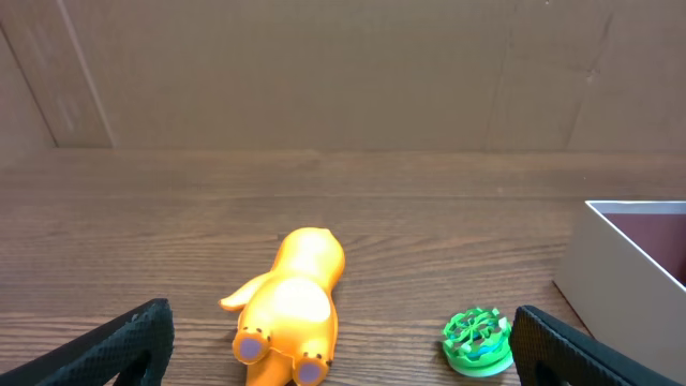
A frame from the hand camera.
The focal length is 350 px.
If my eyes are on the green disc toy at <477, 330> and I'm where the camera is, should I glance right or left to spot the orange plush toy at <284, 342>?
Answer:
left
Would pulling the orange plush toy at <284, 342> toward the green disc toy at <477, 330> mean dragging it to the left in the image?
Answer:
no
